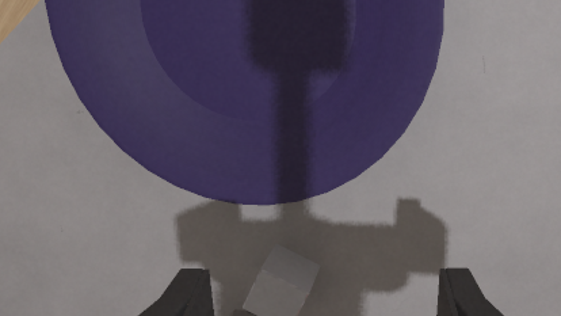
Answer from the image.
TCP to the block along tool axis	9.6 centimetres
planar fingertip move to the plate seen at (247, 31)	4.8 centimetres left / 7.5 centimetres up
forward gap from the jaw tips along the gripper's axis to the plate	13.4 centimetres
